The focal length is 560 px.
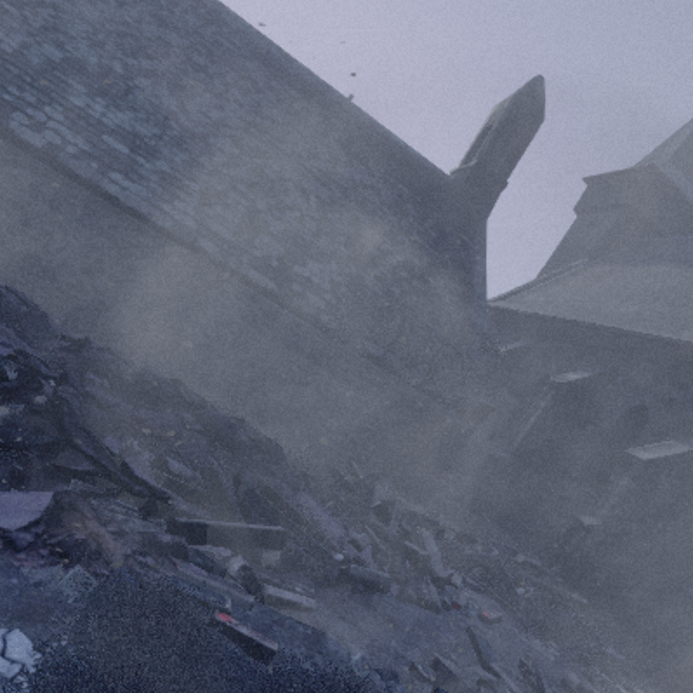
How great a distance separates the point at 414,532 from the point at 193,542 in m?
4.73

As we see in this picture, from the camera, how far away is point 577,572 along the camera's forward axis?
12.5 metres

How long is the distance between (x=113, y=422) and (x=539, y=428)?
43.2 ft

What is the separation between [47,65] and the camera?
1216 cm

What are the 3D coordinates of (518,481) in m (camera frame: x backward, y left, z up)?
(-16.77, -5.21, -4.21)

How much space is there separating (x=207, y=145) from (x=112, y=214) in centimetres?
331

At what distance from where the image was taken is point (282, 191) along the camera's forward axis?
14264 mm

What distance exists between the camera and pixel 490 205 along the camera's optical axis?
755 inches

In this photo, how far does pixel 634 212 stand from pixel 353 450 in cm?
1910

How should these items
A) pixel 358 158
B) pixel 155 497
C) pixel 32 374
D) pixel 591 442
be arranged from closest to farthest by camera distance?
pixel 155 497, pixel 32 374, pixel 591 442, pixel 358 158

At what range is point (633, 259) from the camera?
23579 mm

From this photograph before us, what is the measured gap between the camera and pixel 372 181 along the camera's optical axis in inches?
662

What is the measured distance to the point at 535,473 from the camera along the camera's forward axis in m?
16.9

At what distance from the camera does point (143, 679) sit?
3162 mm

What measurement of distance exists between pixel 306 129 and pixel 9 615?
1505 centimetres

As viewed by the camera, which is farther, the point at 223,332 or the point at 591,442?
the point at 591,442

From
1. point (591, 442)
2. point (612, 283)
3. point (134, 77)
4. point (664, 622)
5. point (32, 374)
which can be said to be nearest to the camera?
point (32, 374)

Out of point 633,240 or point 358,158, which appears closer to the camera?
point 358,158

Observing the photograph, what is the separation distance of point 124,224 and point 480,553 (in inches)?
389

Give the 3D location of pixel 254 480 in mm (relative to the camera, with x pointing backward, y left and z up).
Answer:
(-7726, 1331, -1948)

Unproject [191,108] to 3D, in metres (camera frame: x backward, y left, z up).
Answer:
(-14.02, 3.71, 5.51)

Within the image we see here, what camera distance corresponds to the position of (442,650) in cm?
656

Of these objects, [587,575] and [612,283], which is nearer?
[587,575]
